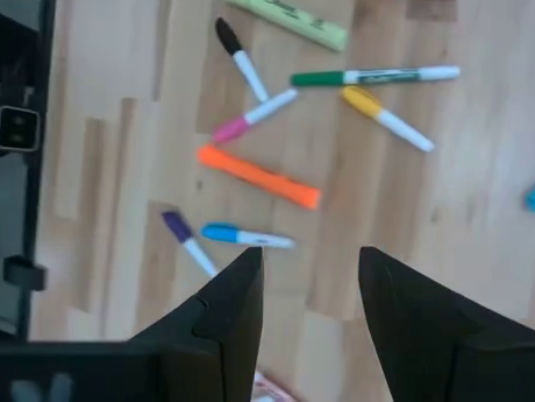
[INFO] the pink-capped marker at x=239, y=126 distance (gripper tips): 254 mm.
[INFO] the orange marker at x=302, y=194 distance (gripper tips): 220 mm.
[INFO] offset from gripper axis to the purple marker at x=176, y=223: Left by 107 mm and down by 100 mm.
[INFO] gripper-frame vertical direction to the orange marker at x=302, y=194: Down.
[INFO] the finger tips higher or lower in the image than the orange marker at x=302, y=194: Lower.
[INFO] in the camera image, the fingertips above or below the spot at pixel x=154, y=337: Above.
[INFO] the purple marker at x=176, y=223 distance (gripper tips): 281 mm.
